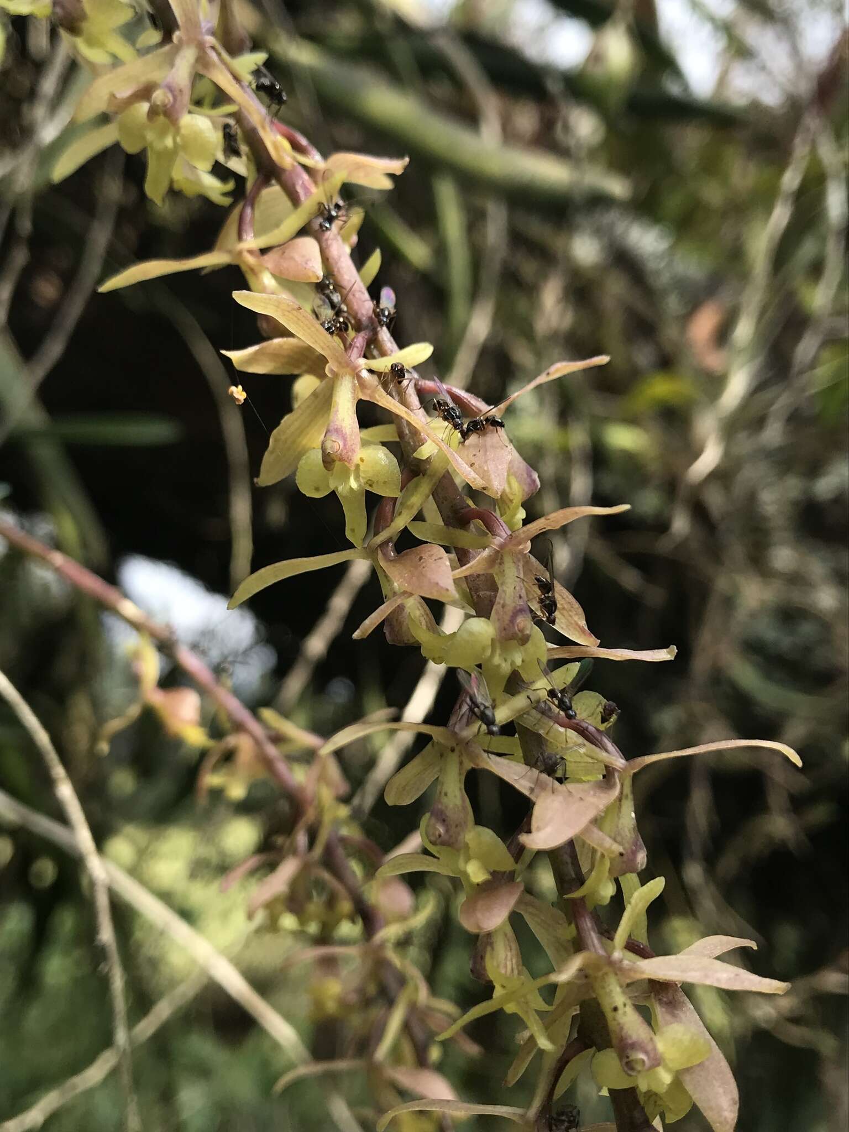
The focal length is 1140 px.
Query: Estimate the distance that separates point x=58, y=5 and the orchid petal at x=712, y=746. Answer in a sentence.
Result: Measured in 3D, the distance from point x=58, y=5 to the orchid petal at x=712, y=746 is 9.6 centimeters.
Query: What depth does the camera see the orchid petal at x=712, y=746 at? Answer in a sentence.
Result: The orchid petal at x=712, y=746 sits 9.8 centimeters from the camera.
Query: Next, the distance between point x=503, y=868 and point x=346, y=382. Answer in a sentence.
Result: distance from point x=503, y=868 to point x=346, y=382 is roughly 4.4 centimeters
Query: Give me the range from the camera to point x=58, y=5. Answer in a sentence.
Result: Point x=58, y=5 sits 11.4 centimeters from the camera.
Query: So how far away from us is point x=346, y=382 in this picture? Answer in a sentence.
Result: The camera is separated from point x=346, y=382 by 9.8 centimeters.
